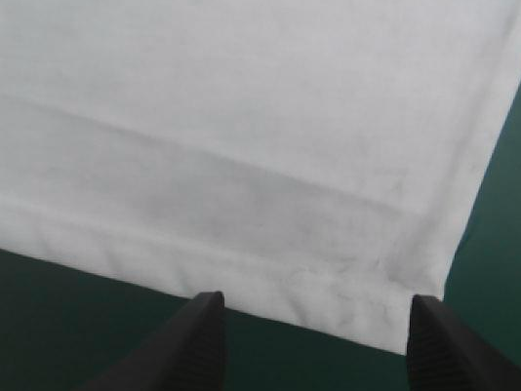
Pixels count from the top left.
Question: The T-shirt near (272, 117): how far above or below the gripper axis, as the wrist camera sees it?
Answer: Target offset 43 millimetres up.

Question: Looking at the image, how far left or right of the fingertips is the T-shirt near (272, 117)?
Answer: It comes to 14 millimetres left.

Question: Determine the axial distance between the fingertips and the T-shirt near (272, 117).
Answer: Approx. 57 millimetres.

